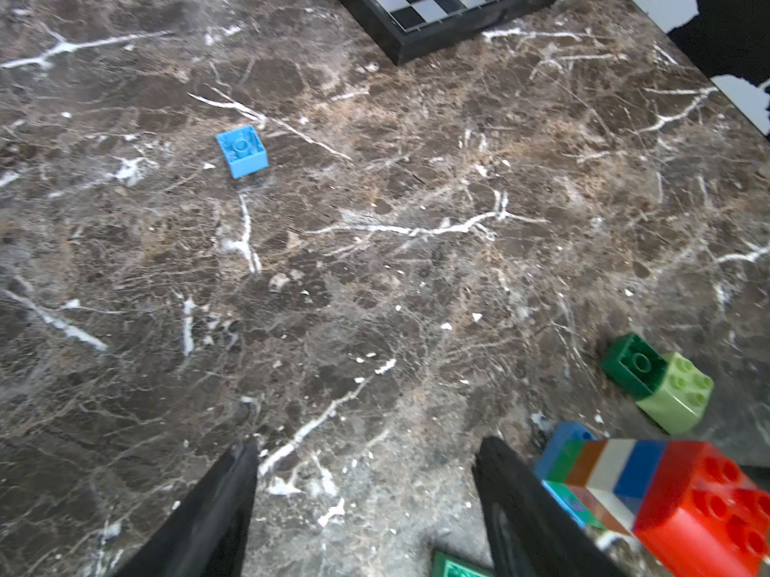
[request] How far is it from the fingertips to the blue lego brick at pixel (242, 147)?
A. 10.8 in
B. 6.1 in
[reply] A
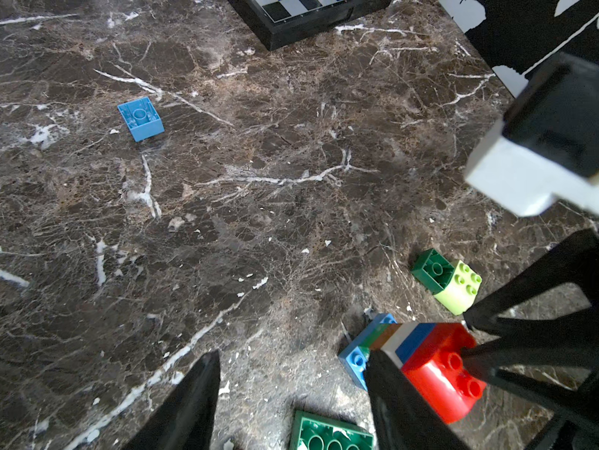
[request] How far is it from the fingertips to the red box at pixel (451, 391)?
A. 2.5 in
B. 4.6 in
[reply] B
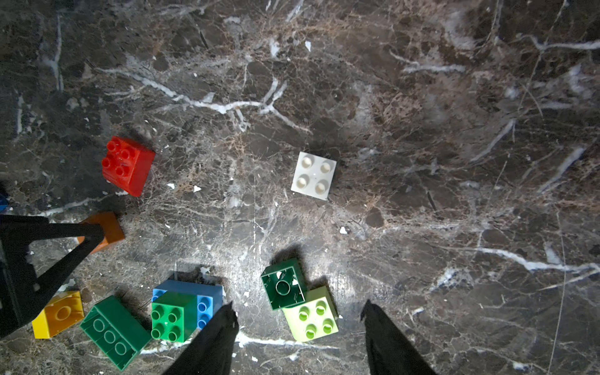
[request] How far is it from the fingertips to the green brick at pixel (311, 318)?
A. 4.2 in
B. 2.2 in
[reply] A
